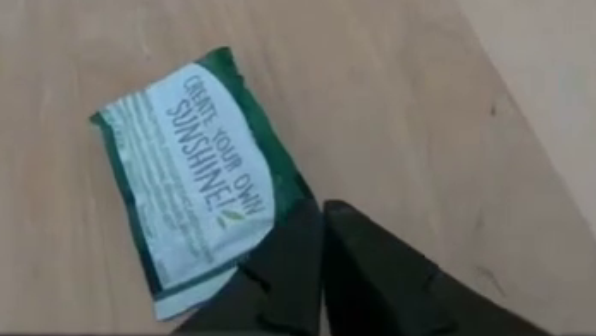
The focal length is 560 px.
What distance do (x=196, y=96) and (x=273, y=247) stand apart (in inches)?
2.04

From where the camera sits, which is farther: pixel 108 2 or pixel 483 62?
pixel 108 2

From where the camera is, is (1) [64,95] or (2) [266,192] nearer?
(2) [266,192]

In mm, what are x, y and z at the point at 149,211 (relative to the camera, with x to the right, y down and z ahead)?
(-32, 9, 116)

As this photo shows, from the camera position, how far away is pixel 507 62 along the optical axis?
12.5cm

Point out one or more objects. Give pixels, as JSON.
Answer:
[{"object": "sachet", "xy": [211, 276]}]

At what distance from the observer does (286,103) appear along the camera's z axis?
128 millimetres

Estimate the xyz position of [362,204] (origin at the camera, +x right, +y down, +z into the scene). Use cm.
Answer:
(1.3, 0.7, 11.7)

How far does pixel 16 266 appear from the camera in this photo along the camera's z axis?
4.77 inches

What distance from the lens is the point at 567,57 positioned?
12.4 centimetres

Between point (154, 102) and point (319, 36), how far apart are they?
43mm

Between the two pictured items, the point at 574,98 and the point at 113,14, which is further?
the point at 113,14

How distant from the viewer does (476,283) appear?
10.9 cm

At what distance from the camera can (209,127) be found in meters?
0.120

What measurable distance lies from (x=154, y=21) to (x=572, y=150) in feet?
0.338

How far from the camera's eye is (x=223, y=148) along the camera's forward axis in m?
0.118

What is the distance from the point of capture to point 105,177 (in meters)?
0.127
